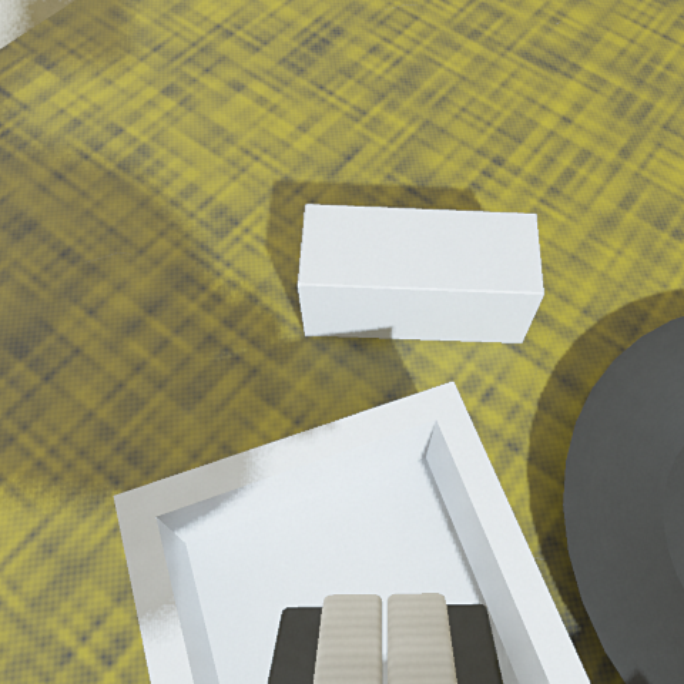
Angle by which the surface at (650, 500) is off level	28 degrees
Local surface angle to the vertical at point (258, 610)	90 degrees
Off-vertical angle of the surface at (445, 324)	0 degrees
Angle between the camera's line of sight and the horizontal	63 degrees
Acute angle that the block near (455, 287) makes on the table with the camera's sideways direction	3 degrees
